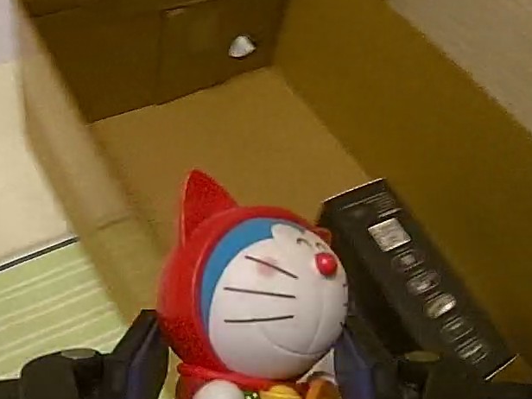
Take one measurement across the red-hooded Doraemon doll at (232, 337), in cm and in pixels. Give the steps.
Real size: about 3.5 cm
Opposite edges: (163, 331), (331, 346)
Size in pixels = sqrt((331 - 163)^2 + (346 - 331)^2) = 169 px
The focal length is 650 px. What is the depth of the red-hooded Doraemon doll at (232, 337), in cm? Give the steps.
Depth = focal length * real size / size in pixels = 650 * 3.5 / 169 = 13.5 cm
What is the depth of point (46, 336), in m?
0.346
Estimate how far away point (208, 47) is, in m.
0.454
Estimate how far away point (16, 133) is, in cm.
43.2
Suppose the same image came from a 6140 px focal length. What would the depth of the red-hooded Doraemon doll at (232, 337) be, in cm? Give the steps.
Depth = focal length * real size / size in pixels = 6140 * 3.5 / 169 = 127.2 cm
